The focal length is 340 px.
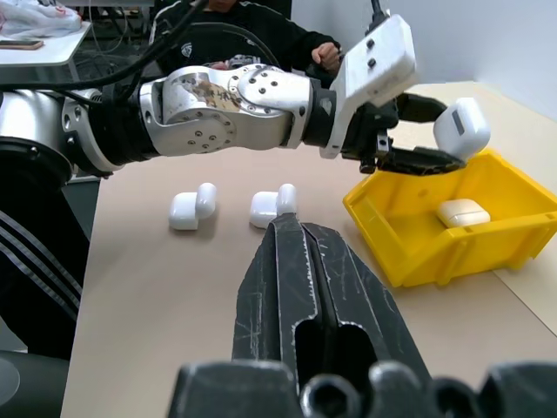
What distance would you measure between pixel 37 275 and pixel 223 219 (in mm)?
407

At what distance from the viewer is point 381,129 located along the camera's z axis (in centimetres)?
27.0

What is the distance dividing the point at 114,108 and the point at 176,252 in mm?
146

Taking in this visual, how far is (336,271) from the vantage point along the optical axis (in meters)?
0.069

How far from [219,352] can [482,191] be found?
31.9cm

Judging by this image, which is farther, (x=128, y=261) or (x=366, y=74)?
(x=128, y=261)

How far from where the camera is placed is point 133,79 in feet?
0.814

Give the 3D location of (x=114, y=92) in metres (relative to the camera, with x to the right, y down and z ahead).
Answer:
(-0.117, -0.085, 0.251)

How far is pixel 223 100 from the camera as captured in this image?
249 millimetres

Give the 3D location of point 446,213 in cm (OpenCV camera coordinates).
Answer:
(18.5, 0.6, 36.7)

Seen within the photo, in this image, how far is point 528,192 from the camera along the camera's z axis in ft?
1.083

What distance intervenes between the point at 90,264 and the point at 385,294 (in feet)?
1.035

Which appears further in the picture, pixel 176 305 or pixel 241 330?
pixel 176 305

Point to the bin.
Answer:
(417, 248)

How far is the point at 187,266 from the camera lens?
0.323 meters

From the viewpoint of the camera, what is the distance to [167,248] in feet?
1.112

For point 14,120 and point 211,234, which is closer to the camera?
point 14,120

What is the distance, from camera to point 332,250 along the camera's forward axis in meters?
0.074
